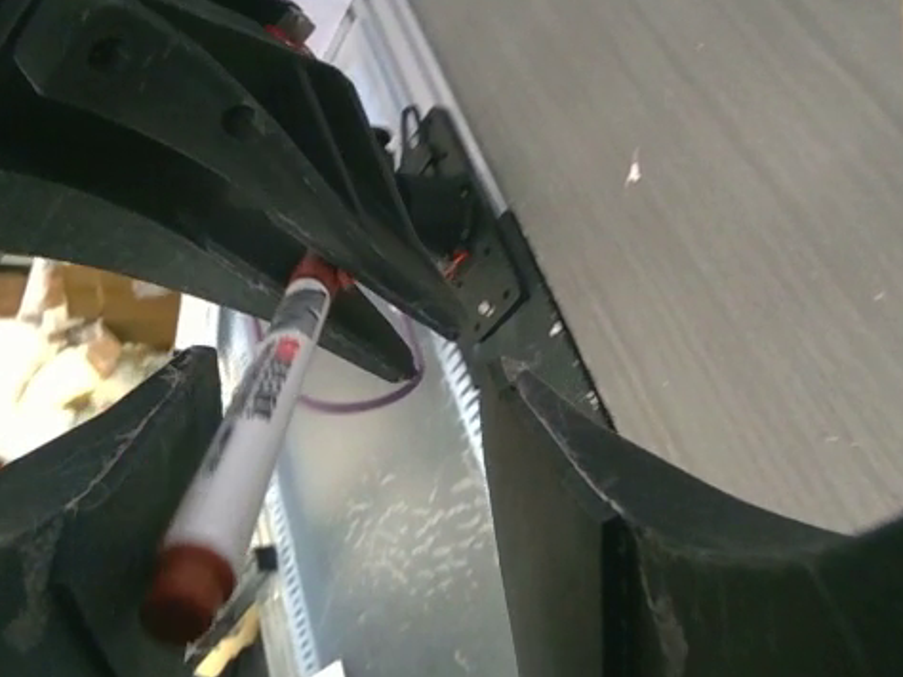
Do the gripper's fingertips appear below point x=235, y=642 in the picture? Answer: no
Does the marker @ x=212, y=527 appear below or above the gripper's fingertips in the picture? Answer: below
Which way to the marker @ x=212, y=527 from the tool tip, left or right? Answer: left
